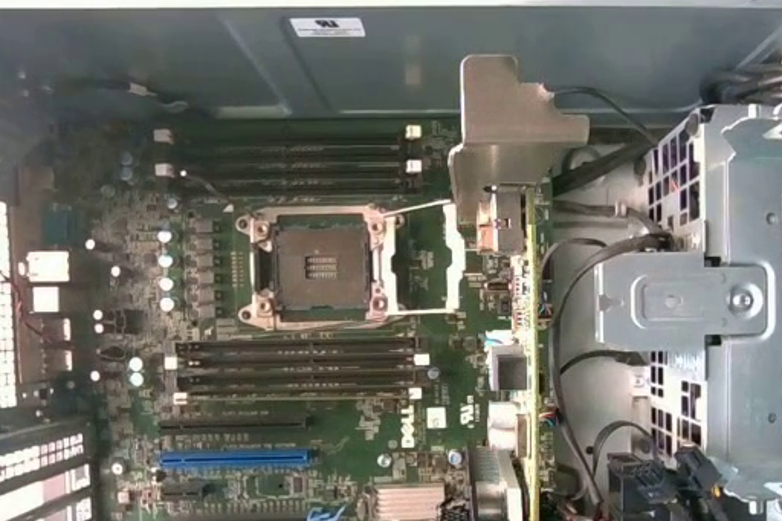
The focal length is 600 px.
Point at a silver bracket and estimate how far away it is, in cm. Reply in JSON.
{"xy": [660, 301], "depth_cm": 29.8}
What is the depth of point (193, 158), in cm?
36.1
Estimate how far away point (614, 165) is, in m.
0.384
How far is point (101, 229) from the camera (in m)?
0.365
